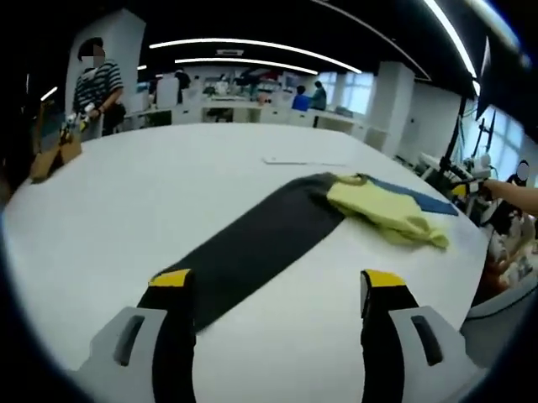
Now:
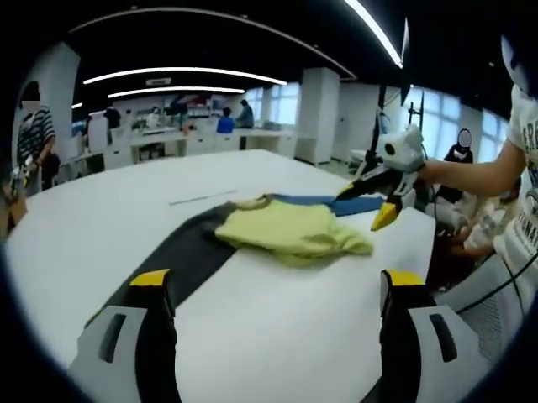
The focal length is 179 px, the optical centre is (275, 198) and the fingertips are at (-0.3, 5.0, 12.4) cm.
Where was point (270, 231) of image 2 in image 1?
[376, 206]
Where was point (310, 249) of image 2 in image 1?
[412, 229]
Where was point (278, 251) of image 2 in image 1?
[385, 225]
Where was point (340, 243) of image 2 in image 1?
[429, 231]
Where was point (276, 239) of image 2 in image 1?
[386, 214]
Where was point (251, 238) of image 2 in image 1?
[364, 208]
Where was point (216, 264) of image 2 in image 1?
[329, 225]
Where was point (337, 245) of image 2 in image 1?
[427, 232]
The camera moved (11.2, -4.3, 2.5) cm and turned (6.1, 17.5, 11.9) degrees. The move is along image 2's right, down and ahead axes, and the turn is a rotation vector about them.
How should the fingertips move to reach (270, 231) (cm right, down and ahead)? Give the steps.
Match in image 1: (376, 206)
Lens distortion: too large to triangulate
Estimated depth: about 33.8 cm
Right of the camera = (x - centre x) * depth / focal length = (270 - 275) * 33.8 / 179 = -0.9 cm
Down from the camera = (y - centre y) * depth / focal length = (231 - 198) * 33.8 / 179 = 6.2 cm
From the fingertips = (right, down, depth) - fingertips = (-0.9, 6.2, 33.8) - (-0.3, 5.0, 12.4) = (-0.6, 1.2, 21.4) cm
Between the fingers? no
